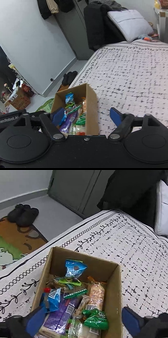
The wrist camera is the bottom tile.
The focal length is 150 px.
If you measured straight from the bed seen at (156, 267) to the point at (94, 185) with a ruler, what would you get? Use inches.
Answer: 39.8 in
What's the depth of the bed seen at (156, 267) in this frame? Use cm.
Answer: 53.1 cm
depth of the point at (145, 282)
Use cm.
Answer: 45.8 cm
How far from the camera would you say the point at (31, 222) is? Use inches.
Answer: 45.7 in
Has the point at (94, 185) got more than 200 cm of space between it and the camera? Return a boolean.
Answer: false
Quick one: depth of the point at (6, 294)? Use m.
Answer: 0.292 m
